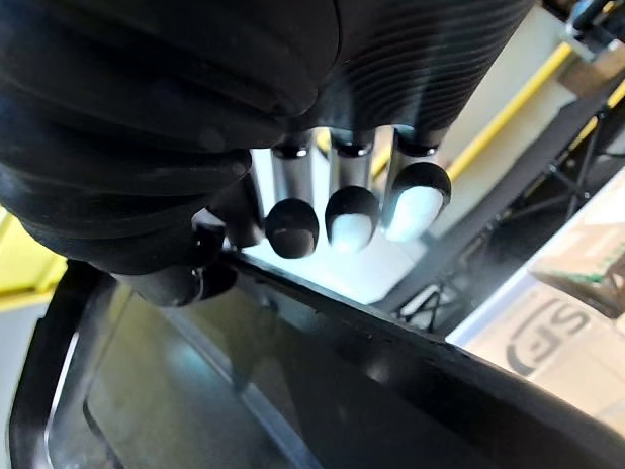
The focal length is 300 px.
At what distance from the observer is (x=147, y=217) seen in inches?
2.54

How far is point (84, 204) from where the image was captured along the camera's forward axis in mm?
57

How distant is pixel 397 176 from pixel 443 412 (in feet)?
0.275

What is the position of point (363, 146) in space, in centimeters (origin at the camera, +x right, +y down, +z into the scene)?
(2.0, -3.5, 12.3)

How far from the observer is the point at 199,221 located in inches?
3.97

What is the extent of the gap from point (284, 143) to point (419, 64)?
0.057 metres

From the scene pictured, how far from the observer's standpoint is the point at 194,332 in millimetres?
134

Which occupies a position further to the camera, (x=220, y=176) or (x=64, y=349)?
(x=64, y=349)

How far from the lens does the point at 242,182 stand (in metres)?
0.107

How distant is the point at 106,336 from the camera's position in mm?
189

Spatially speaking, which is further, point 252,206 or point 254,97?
point 252,206

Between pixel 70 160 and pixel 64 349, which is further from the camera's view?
pixel 64 349

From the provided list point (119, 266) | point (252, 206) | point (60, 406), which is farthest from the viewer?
point (60, 406)

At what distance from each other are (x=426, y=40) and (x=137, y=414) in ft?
0.681

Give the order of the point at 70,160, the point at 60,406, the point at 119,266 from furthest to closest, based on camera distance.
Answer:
the point at 60,406 → the point at 119,266 → the point at 70,160

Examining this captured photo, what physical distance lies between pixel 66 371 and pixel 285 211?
203mm

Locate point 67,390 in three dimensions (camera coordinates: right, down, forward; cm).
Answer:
(-16.4, 10.5, 19.2)

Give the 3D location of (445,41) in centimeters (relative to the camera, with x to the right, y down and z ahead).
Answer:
(2.7, -4.0, 6.6)

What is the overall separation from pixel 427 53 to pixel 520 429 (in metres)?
0.076

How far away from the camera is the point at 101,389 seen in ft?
0.592

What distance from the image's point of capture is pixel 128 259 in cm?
7.5

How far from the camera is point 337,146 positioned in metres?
0.125

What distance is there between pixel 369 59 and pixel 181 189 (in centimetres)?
4.8
